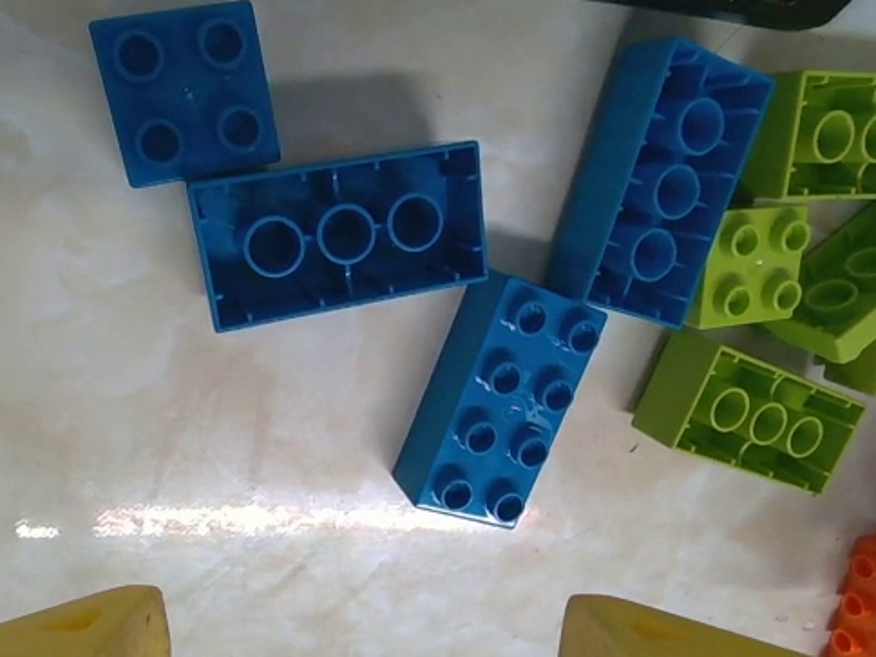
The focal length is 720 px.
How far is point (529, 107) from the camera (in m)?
0.181
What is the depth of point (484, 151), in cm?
18.1
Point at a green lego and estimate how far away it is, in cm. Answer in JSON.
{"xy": [717, 404], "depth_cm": 20.6}
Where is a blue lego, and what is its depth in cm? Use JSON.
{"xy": [520, 346], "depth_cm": 17.8}
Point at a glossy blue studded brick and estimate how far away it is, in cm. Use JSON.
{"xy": [681, 111], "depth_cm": 16.8}
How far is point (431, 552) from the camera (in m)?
0.212
